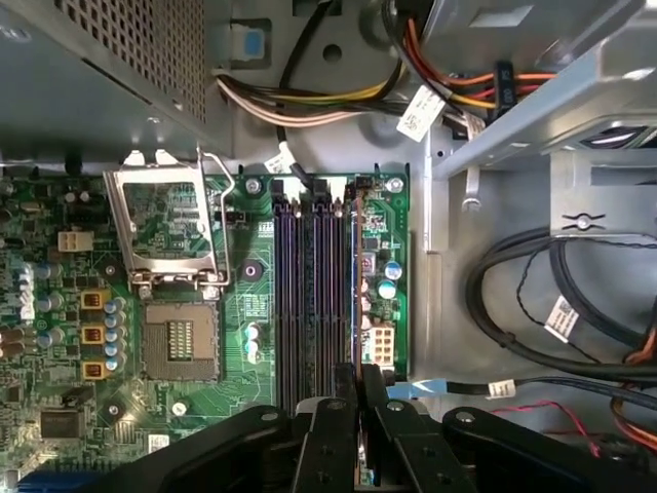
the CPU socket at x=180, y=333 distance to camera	21.1 cm.
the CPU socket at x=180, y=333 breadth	4.0 cm.
